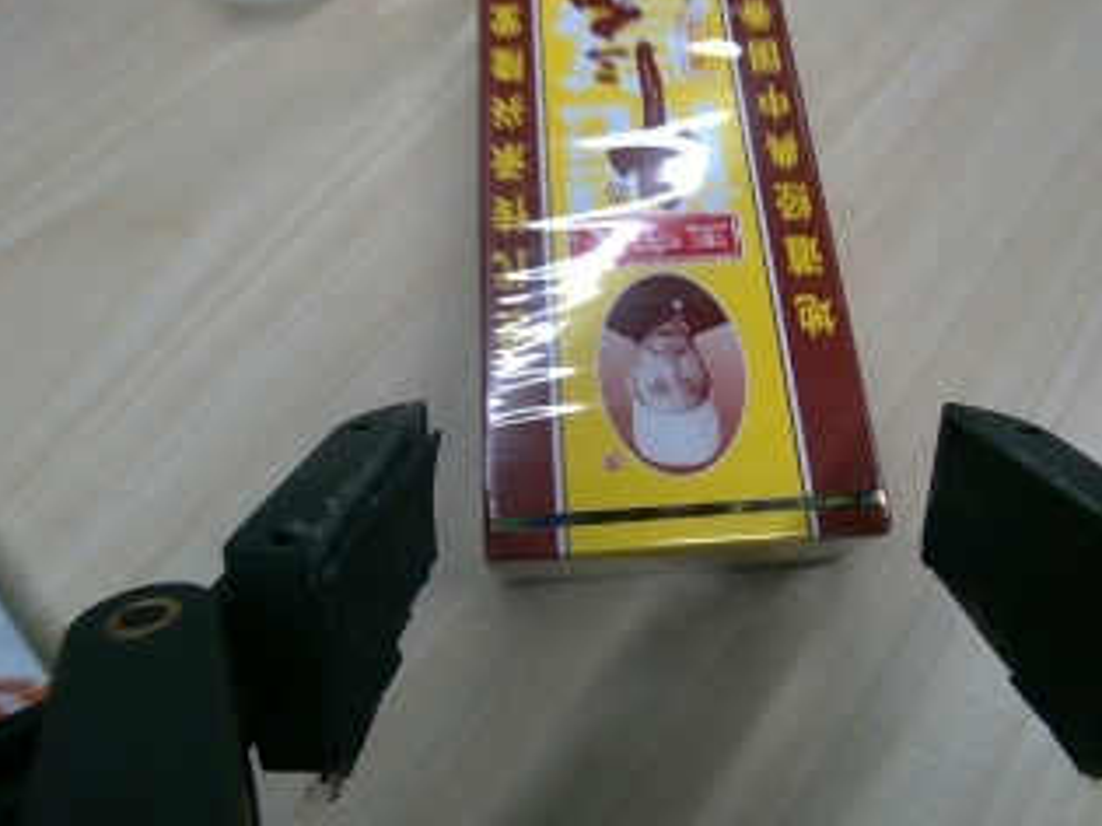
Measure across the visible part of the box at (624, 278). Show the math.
Real size ≈ 5.8 cm
Edges: (485, 282), (838, 274)
Size in the image = √((838 − 485)² + (282 − 274)²) = 353 px
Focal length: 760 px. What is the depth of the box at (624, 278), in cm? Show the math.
Depth = focal length × real size / size in the image = 760 × 5.8 / 353 = 12.5 cm
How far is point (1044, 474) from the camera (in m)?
0.076
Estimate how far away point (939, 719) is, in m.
0.123
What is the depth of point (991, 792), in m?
0.119
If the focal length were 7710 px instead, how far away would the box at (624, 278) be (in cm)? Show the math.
Depth = focal length × real size / size in the image = 7710 × 5.8 / 353 = 126.7 cm
